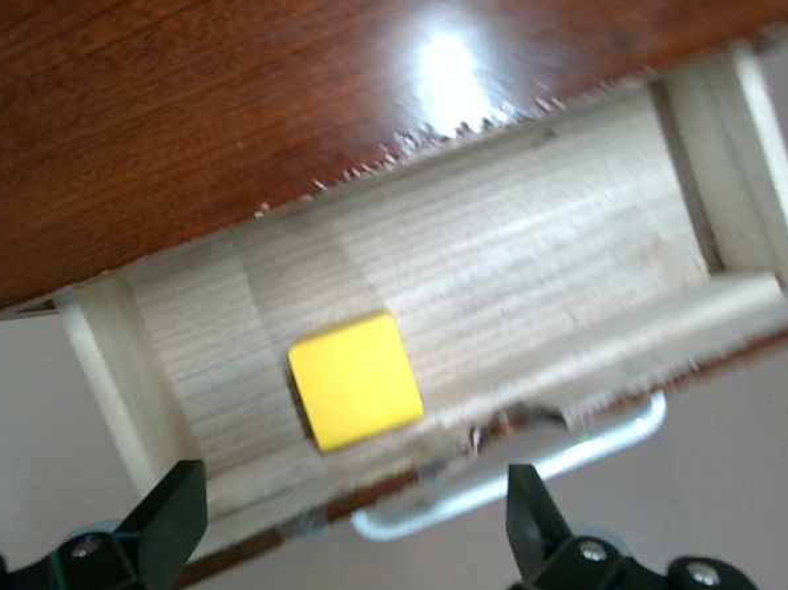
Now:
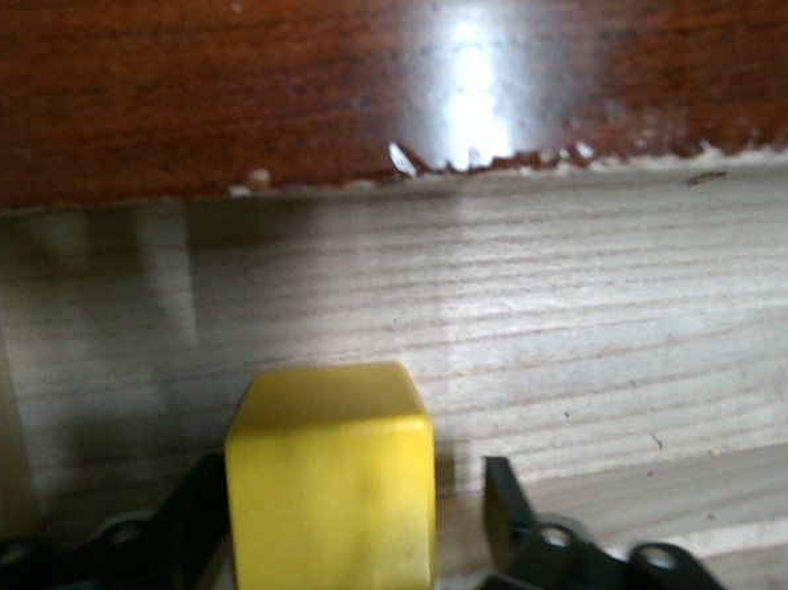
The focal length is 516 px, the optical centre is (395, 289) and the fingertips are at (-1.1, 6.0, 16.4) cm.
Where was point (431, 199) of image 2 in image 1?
[374, 203]
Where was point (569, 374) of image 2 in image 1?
[495, 285]
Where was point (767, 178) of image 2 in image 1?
[585, 128]
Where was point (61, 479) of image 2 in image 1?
[207, 425]
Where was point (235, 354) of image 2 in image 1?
[286, 325]
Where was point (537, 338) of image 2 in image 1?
[467, 269]
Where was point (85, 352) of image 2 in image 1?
[202, 346]
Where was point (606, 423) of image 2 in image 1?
[532, 312]
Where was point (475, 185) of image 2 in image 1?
[398, 184]
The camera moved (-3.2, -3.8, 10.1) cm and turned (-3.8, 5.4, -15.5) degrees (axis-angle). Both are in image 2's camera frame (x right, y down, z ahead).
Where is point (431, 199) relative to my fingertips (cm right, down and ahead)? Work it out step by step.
Match in image 1: (374, 203)
Lens distortion: small
With the camera's turn undone = (374, 203) rotated by (3.8, -5.4, 15.5) degrees = (354, 158)
Disparity in x = 354 − 431 = -77 px
Pixels from centre = 354 − 395 = -41 px
Depth = (focal length × move right − pixels from centre × move ahead) / disparity = (516 × (-3.2) − (-41) × 10.1) / (-77) = (-1651.2 − (-414.1)) / (-77) = -1237.1 / (-77) = 16.1 cm
Right of the camera = (x − centre x) × depth / focal length = (431 − 395) × 16.1 / 516 = 1.1 cm
Down from the camera = (y − centre y) × depth / focal length = (199 − 289) × 16.1 / 516 = -2.8 cm
Offset = (right, down, depth) − fingertips = (1.1, -2.8, 16.1) − (-1.1, 6.0, 16.4) = (2.2, -8.8, -0.3) cm
Between the fingers? no
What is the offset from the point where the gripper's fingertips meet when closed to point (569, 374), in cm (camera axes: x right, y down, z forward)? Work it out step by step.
Match in image 1: (495, 285)
Lens distortion: small
With the camera's turn undone = (495, 285) rotated by (3.8, -5.4, 15.5) degrees = (448, 271)
Disparity in x = 448 − 569 = -121 px
Pixels from centre = 448 − 395 = 53 px
Depth = (focal length × move right − pixels from centre × move ahead) / disparity = (516 × (-3.2) − 53 × 10.1) / (-121) = (-1651.2 − 535.3) / (-121) = -2186.5 / (-121) = 18.1 cm
Right of the camera = (x − centre x) × depth / focal length = (569 − 395) × 18.1 / 516 = 6.1 cm
Down from the camera = (y − centre y) × depth / focal length = (374 − 289) × 18.1 / 516 = 3.0 cm
Offset = (right, down, depth) − fingertips = (6.1, 3.0, 18.1) − (-1.1, 6.0, 16.4) = (7.2, -3.0, 1.7) cm
Between the fingers? no
